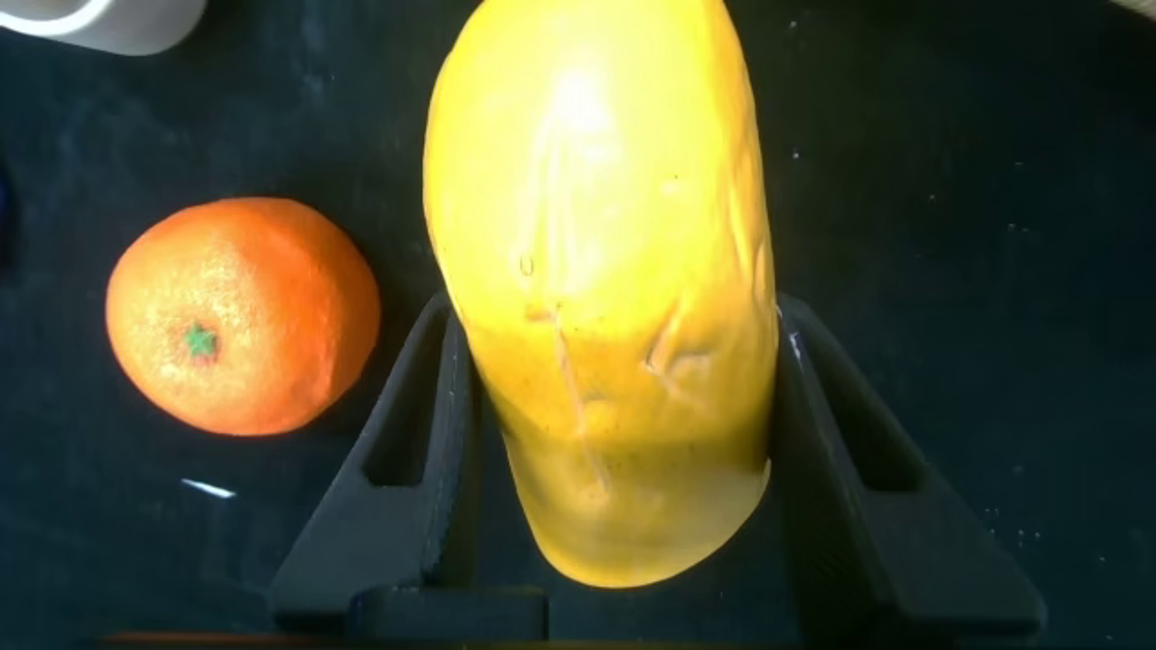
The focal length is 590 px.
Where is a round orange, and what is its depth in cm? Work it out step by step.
Location: (242, 316)
Opposite edges: (242, 197), (242, 436)
Size in the image = 436 − 197 = 239 px
True size ≈ 7.0 cm
Depth = focal length × true size ÷ size in the image = 590 × 7.0 ÷ 239 = 17.3 cm
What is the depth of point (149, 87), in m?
0.19
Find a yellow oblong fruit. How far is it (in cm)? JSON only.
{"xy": [596, 271], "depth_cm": 9.0}
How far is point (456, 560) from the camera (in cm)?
8.7
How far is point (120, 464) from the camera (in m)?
0.23
